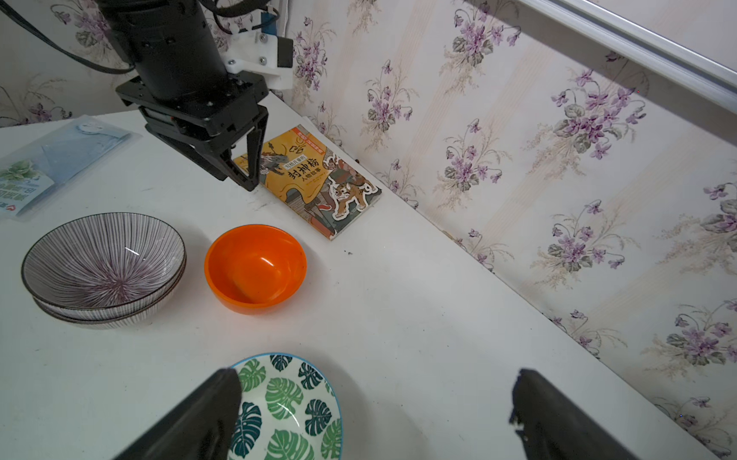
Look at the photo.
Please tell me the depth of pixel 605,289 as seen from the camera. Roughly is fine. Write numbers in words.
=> five hundred millimetres
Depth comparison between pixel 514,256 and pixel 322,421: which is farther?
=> pixel 514,256
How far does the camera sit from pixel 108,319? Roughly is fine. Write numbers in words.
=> two hundred fifty-five millimetres
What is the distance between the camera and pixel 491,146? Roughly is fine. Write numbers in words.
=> five hundred eighteen millimetres
